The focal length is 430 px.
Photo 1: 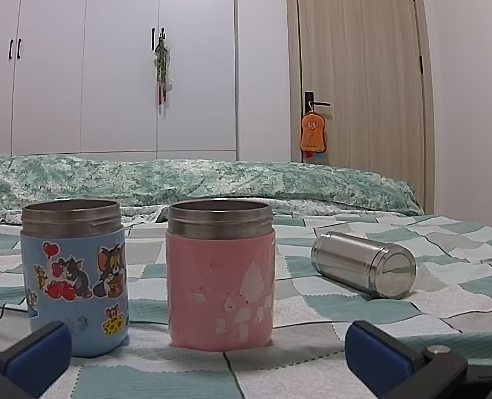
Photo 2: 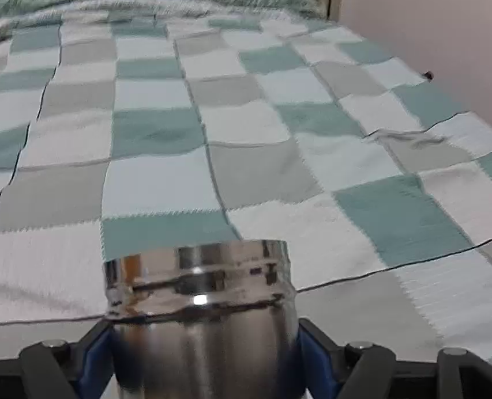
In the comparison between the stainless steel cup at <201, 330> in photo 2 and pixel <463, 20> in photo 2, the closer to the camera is the stainless steel cup at <201, 330> in photo 2.
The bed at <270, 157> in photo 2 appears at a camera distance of 43.1 cm.
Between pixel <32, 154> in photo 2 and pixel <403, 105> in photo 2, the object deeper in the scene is pixel <403, 105> in photo 2.
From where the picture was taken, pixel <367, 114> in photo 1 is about 244.5 cm away.
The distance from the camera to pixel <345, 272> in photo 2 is 30.4 cm.
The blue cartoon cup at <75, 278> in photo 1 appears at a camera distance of 27.8 cm.
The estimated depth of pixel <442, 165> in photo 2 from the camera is 43.3 cm.
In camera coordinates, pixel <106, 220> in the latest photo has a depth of 33.2 cm.
